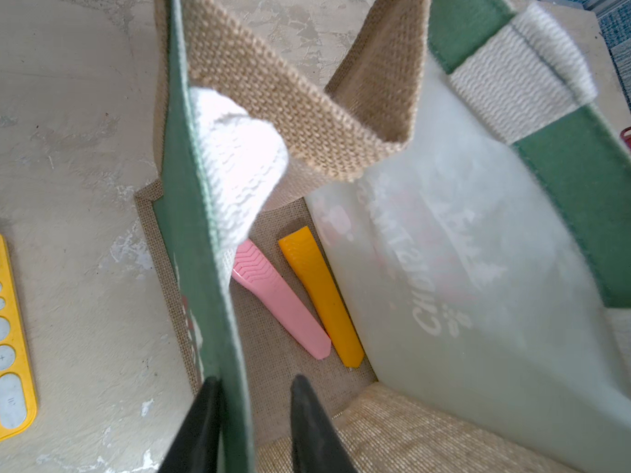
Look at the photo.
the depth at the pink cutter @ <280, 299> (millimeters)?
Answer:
291 millimeters
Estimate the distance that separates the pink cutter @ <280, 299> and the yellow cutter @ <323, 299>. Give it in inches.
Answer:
1.9 inches
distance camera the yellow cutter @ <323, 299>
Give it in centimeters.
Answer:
31.9 centimeters
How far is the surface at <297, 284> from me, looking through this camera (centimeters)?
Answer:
31.7 centimeters
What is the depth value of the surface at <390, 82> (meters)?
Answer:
0.107 meters
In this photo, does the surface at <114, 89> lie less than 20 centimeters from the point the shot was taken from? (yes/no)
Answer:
No
